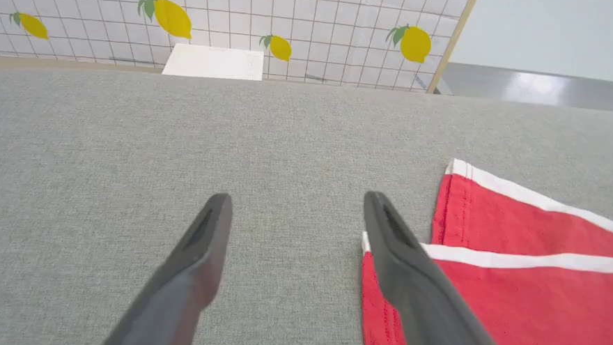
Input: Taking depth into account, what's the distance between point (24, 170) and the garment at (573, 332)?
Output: 0.383 m
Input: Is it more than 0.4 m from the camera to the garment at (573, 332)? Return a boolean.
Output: false
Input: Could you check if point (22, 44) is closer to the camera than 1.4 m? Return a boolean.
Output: true
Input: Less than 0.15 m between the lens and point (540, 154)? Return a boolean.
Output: false
